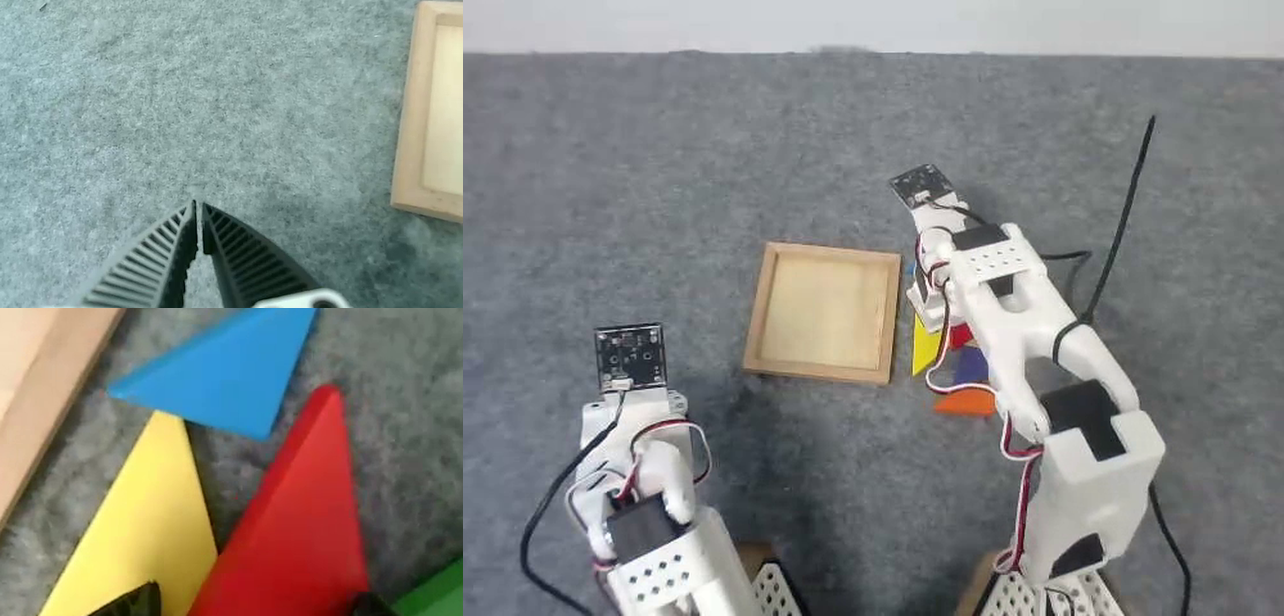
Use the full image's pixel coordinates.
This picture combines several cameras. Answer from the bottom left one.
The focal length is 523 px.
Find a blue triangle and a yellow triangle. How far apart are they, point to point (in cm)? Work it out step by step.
Blue triangle: pixel (234, 356), depth ≈ 10.3 cm
Yellow triangle: pixel (130, 565), depth ≈ 12.2 cm
Difference in the image plane ≈ 4.8 cm
Depth difference = 12.2 − 10.3 = 1.9 cm
Total distance = √(difference in the image plane² + depth difference²) = √(4.8² + 1.9²) = 5.2 cm
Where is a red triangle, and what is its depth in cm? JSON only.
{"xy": [270, 587], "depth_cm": 11.2}
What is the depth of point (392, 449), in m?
0.117
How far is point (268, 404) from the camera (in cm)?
10.6
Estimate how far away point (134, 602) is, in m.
0.115
